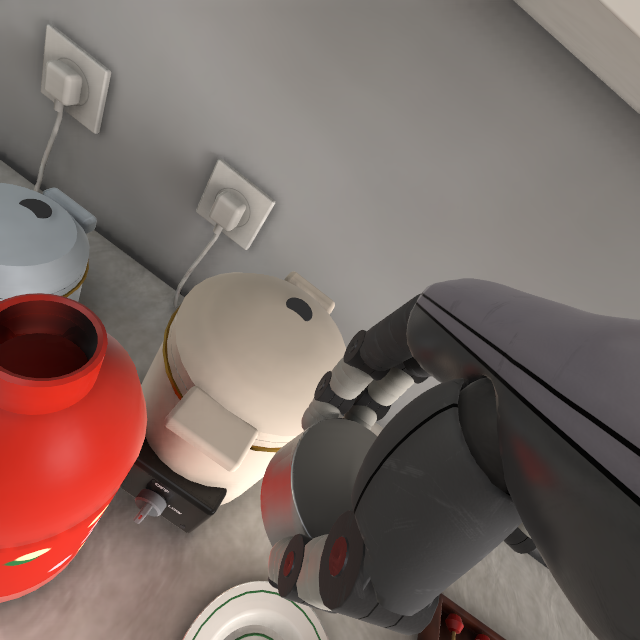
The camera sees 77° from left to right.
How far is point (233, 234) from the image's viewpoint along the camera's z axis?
0.530 metres

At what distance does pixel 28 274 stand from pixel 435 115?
41.0cm

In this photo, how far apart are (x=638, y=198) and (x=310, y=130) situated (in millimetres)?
322

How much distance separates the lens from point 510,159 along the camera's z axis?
15.22 inches

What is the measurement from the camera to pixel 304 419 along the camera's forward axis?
17.9 cm

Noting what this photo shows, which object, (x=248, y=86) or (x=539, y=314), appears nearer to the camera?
(x=539, y=314)

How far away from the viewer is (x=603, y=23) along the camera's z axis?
163mm

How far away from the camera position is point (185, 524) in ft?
1.304

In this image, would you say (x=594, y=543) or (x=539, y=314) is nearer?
(x=594, y=543)

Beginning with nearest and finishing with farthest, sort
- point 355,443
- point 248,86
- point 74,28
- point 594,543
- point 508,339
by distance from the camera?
point 594,543 < point 508,339 < point 355,443 < point 248,86 < point 74,28

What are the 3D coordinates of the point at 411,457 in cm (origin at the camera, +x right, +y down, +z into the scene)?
(1.7, 2.6, 7.5)

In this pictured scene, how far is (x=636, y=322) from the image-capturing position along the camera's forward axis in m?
0.063

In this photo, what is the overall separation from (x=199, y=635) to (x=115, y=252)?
19.31 inches

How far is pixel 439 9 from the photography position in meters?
0.344

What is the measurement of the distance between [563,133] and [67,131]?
1.934ft

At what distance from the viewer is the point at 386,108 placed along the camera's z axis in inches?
15.67

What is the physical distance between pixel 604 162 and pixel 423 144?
162mm

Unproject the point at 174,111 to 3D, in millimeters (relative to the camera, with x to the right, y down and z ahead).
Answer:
(-171, -245, 473)

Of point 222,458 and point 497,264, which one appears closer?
point 222,458

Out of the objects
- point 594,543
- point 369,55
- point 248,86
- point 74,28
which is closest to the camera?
point 594,543

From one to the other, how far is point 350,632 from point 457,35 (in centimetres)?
61.4

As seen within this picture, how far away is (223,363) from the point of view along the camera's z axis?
0.975 feet

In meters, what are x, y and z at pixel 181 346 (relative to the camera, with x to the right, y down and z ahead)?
(-0.105, 0.020, 0.306)
